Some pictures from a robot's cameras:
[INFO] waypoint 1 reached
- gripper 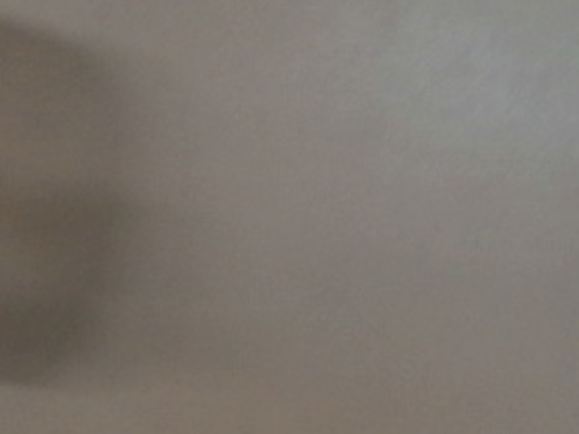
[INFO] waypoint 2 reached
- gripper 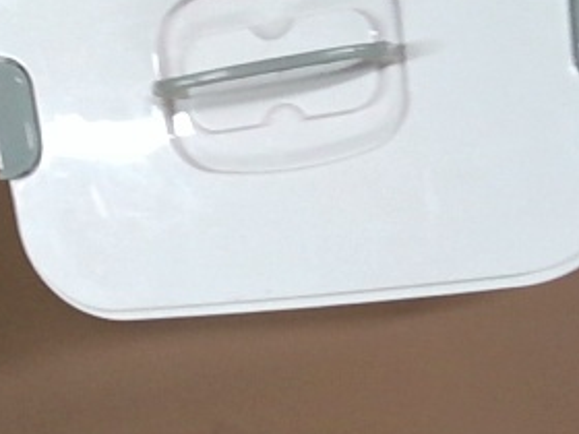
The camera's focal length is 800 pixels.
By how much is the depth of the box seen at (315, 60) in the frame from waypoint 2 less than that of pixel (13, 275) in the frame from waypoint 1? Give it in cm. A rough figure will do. 20
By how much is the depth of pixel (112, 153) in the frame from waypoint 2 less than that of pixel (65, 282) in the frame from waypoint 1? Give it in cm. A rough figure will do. 15
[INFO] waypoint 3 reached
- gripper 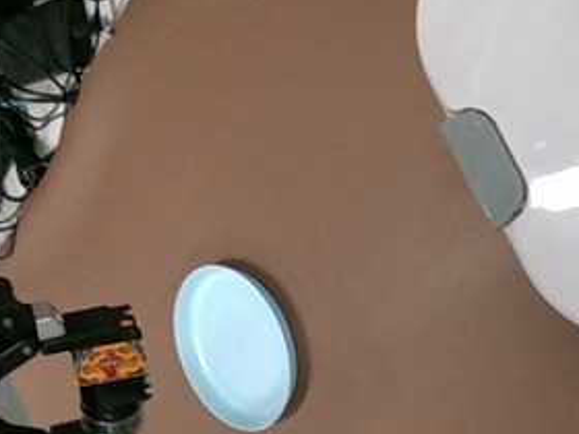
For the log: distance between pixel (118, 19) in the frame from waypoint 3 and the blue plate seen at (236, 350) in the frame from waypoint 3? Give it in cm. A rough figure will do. 39
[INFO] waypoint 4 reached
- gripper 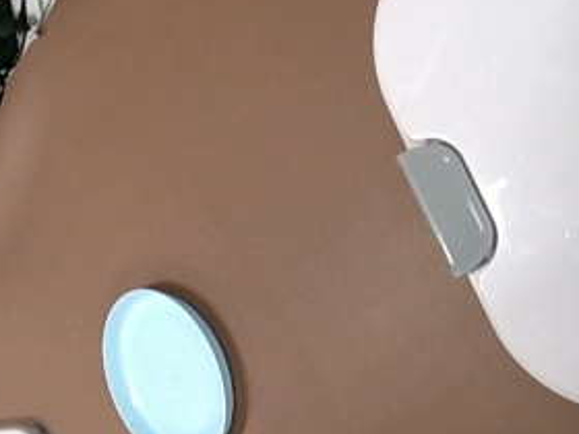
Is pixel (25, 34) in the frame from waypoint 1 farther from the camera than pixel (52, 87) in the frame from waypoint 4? Nope.
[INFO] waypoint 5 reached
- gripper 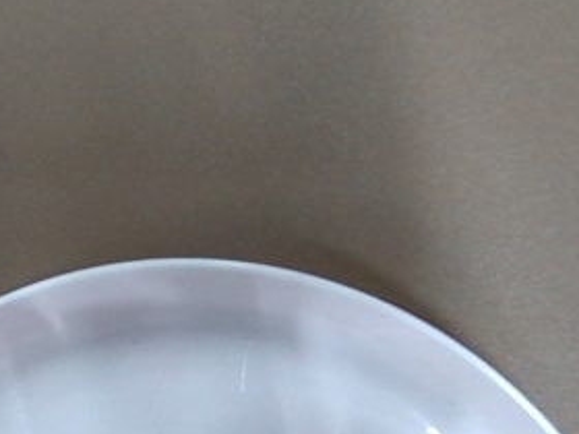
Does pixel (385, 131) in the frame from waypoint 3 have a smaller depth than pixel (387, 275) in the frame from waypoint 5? Nope.
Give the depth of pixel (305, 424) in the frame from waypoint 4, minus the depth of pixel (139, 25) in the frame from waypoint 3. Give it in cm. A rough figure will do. -20
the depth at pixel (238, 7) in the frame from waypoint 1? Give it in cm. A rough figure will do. 56
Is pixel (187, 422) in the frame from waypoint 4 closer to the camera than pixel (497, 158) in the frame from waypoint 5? Nope.
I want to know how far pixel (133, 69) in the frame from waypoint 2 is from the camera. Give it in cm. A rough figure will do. 42
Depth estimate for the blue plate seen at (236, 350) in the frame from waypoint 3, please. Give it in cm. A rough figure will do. 85
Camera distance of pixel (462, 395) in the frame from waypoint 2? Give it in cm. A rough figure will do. 55
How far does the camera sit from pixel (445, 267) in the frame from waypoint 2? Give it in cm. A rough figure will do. 39
